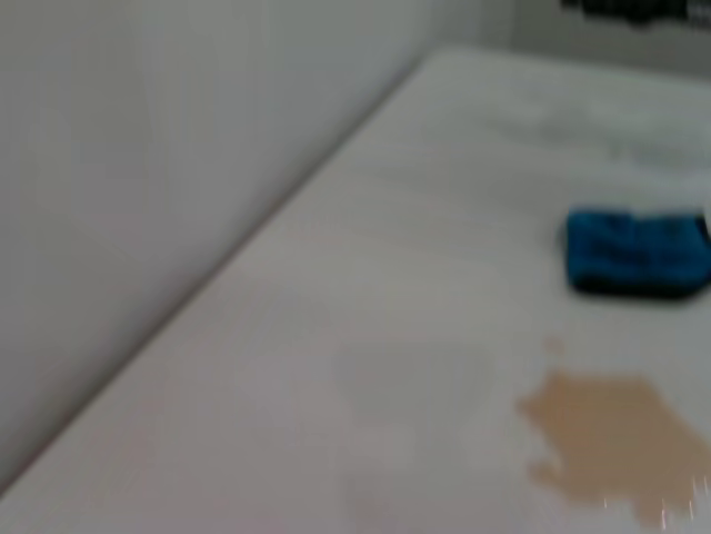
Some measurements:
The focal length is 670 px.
Is the stain at pixel (613, 446) nearer than 87 centimetres to the camera or not? Reply YES or NO. Answer: YES.
How much distance lies between the rag at pixel (636, 254) and the stain at pixel (613, 446), point to point? A rough figure will do. Answer: Roughly 16 centimetres.
Report the depth value at the point at (219, 454). A rough figure will do. Answer: Roughly 42 centimetres.
Where along the depth axis is the point at (511, 38), counting from the camera? A rough figure will do. Answer: Roughly 100 centimetres.
